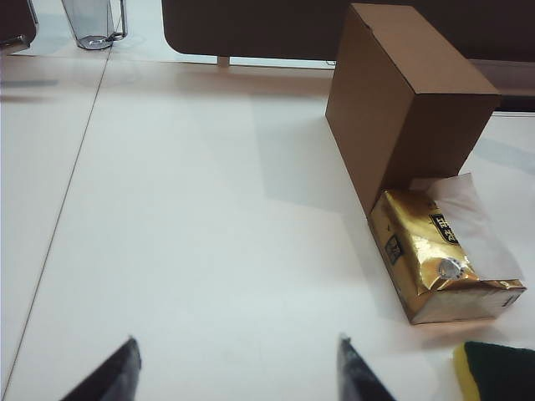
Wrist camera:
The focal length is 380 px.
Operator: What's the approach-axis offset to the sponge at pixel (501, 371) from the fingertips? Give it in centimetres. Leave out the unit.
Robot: 15.0
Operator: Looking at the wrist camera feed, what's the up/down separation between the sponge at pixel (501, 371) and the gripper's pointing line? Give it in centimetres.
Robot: 20.3 down
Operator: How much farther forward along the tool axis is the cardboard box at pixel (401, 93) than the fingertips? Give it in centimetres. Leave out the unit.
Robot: 32.1
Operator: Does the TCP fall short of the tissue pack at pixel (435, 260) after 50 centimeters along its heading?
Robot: no
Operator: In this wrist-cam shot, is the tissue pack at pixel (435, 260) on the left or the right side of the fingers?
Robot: right
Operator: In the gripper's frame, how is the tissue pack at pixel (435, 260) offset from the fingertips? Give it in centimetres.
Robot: 15.9 to the right, then 14.5 down, then 22.6 forward
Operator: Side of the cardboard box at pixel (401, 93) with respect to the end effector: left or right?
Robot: right
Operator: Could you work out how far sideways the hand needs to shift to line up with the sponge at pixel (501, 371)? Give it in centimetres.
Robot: 20.1 to the right
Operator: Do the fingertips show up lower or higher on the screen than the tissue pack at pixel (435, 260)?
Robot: lower
